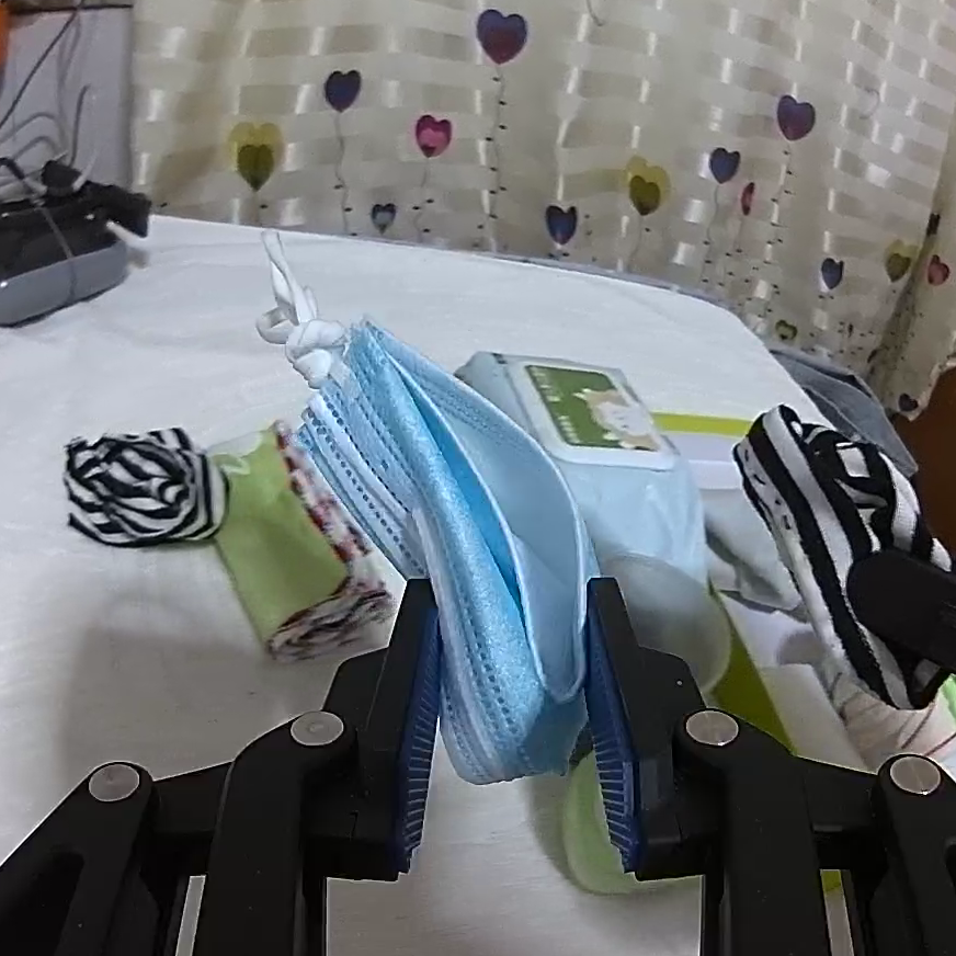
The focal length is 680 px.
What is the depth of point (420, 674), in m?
0.093
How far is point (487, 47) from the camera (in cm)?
68.6
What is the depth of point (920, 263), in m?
0.940
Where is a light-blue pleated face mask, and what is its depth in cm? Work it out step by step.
Location: (450, 488)
Edges: (363, 527), (536, 444)
Size in the image = √((536 - 363)² + (527 - 444)²) = 192 px
Physical size ≈ 3.5 cm
Distance = focal length × physical size / size in the image = 680 × 3.5 / 192 = 12.4 cm
